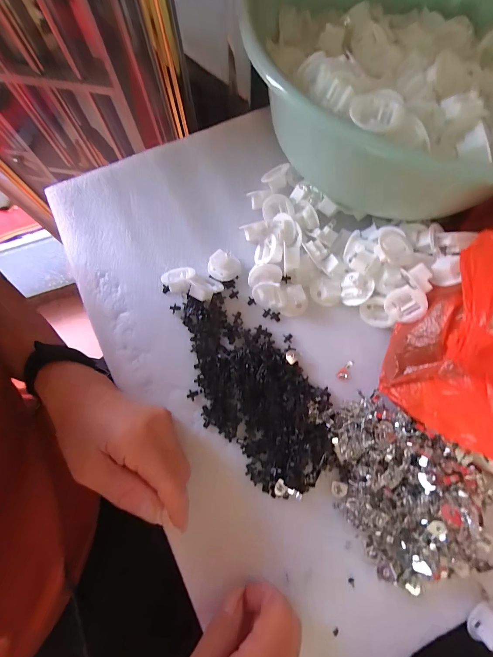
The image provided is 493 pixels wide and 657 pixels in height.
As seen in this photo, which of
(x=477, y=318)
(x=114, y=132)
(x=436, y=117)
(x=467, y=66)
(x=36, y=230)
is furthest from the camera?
(x=36, y=230)

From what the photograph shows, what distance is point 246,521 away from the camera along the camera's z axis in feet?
0.81

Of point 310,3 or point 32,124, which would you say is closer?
point 310,3

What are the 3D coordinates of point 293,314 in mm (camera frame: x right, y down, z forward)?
(46, -14, 289)

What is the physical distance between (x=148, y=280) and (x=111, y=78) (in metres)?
0.25

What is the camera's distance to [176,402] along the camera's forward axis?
270 millimetres

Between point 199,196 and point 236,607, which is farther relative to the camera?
point 199,196

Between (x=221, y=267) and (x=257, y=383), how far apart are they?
119mm

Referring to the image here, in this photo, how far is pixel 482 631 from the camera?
225 millimetres

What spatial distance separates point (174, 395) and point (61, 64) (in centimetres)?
43.8

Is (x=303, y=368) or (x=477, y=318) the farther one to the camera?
(x=303, y=368)

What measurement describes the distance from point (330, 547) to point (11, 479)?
331 mm

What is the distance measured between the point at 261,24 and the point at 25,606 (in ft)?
2.04

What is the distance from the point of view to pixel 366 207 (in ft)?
0.92

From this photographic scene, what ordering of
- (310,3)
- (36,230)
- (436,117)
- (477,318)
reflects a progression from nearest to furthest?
(477,318)
(436,117)
(310,3)
(36,230)

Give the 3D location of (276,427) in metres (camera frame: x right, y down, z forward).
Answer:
(0.026, 0.086, 0.253)

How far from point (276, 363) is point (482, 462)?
0.18m

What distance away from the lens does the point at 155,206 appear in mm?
325

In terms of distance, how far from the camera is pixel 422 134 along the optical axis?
0.18 metres

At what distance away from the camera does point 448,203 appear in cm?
24.7

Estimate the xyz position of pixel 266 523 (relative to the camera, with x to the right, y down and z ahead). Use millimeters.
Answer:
(17, 164, 246)

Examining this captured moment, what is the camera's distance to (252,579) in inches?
9.10

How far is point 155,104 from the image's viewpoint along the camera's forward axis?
39.4cm
